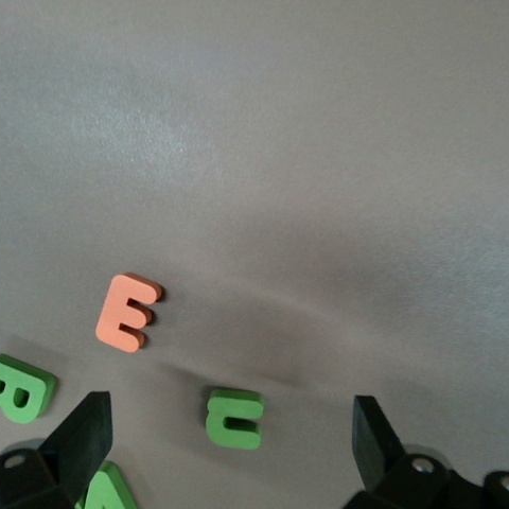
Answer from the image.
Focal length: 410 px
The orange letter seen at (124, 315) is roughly 0.8 inches across.
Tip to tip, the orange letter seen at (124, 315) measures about 1.3 inches.
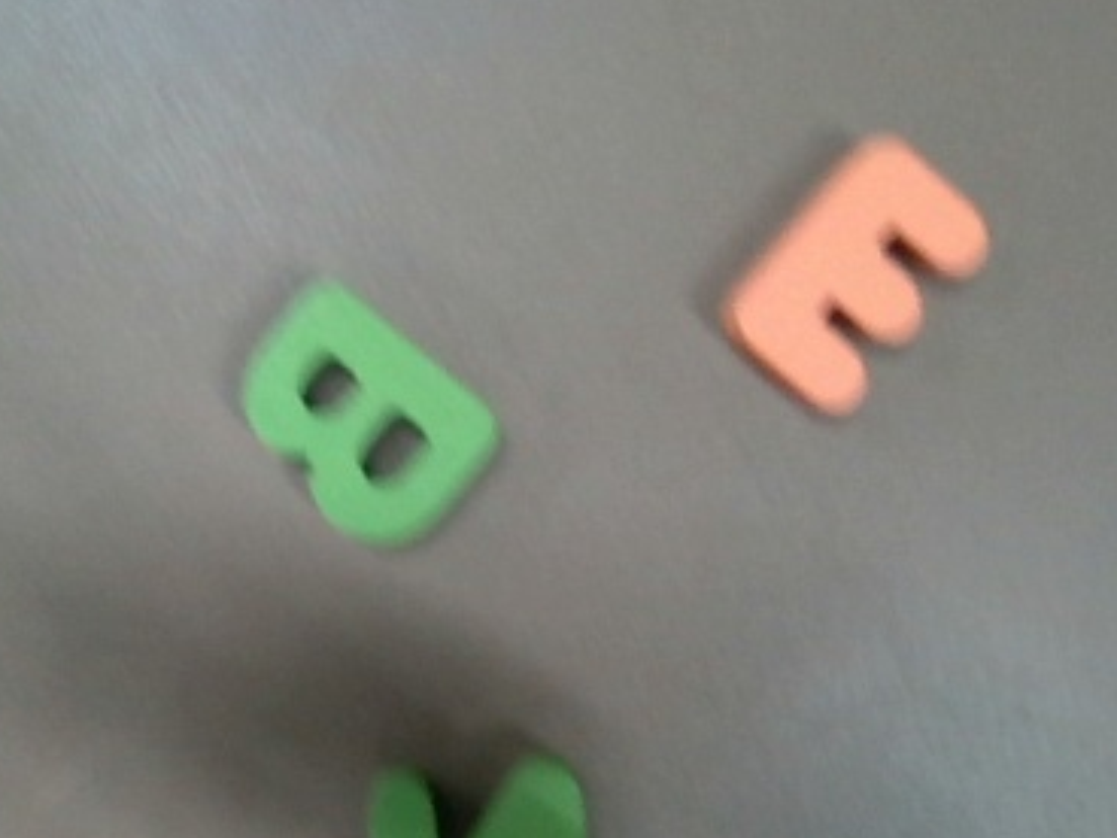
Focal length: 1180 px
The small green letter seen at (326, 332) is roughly 0.9 inches across.
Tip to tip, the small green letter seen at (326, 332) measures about 1.3 inches.
